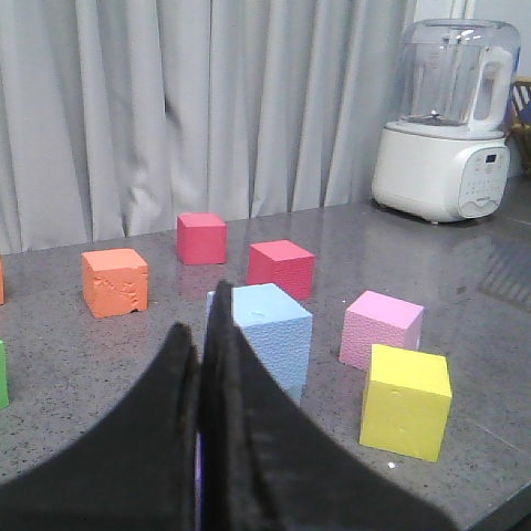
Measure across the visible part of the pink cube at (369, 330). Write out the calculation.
Physical span: about 8.0 cm
Endpoints: (343, 326), (418, 339)
Apparent span = sqrt((418 - 343)^2 + (339 - 326)^2) = 76 px
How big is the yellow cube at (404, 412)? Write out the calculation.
Physical span: about 8.2 cm
Endpoints: (397, 452), (415, 352)
Apparent span = sqrt((415 - 397)^2 + (452 - 352)^2) = 102 px
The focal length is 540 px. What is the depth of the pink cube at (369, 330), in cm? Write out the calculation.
Depth = focal length * physical span / apparent span = 540 * 8.0 / 76 = 56.8 cm
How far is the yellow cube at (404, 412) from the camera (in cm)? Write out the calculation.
Depth = focal length * physical span / apparent span = 540 * 8.2 / 102 = 43.4 cm
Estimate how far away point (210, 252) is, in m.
0.787
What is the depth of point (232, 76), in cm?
90.0
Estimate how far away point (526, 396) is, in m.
0.522
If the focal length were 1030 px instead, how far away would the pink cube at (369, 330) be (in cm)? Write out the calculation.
Depth = focal length * physical span / apparent span = 1030 * 8.0 / 76 = 108.4 cm
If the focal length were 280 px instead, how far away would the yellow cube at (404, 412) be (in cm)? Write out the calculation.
Depth = focal length * physical span / apparent span = 280 * 8.2 / 102 = 22.5 cm
